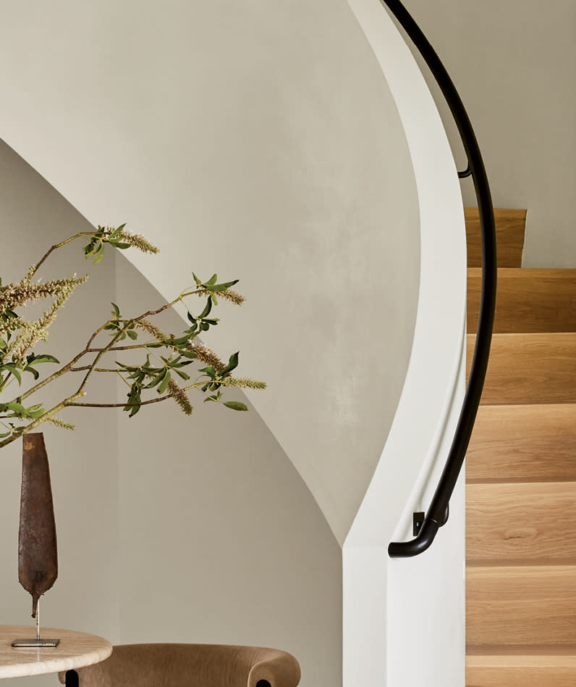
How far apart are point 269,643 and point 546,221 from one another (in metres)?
1.89

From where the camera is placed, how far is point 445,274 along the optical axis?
423 centimetres

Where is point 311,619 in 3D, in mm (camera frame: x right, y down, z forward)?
(84, 1007, 6180)

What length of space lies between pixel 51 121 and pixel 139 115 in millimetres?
336

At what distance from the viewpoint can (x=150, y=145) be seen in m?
4.80

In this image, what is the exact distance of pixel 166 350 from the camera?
18.8 feet

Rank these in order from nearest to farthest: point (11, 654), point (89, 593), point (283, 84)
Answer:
point (11, 654) → point (283, 84) → point (89, 593)

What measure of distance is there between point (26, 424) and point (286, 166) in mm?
1003

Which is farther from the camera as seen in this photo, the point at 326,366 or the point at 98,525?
the point at 98,525

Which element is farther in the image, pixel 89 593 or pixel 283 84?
pixel 89 593

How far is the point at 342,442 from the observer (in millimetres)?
4394

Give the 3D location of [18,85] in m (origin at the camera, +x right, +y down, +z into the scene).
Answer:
(-0.82, -0.78, 5.04)

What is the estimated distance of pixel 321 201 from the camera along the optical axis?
174 inches

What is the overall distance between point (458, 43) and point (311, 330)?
258cm

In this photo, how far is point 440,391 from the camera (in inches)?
165

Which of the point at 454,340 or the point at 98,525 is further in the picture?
the point at 98,525

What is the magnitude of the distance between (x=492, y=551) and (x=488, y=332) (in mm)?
860

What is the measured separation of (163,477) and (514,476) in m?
1.66

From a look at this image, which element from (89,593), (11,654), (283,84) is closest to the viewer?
(11,654)

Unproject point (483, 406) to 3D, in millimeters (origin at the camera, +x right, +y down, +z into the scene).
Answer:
(585, 189, 5063)

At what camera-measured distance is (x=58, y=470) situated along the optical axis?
6062 millimetres

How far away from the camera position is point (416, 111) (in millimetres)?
4259

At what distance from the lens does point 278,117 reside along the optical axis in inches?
177
